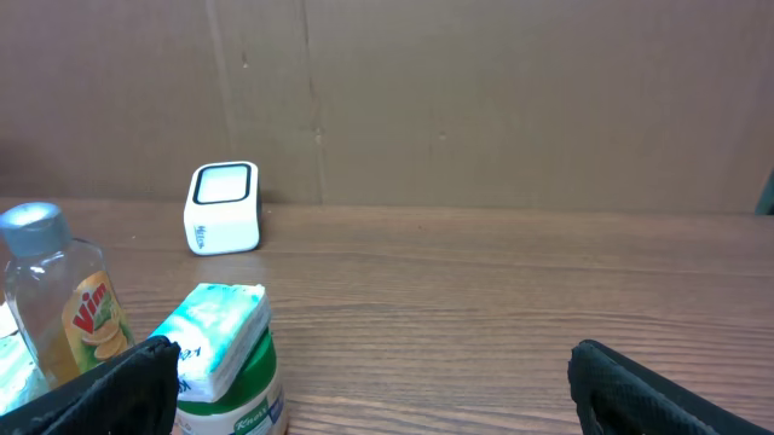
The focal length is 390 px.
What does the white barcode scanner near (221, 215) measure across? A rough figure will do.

About 94mm across.

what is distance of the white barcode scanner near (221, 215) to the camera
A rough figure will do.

Looks like 491mm.

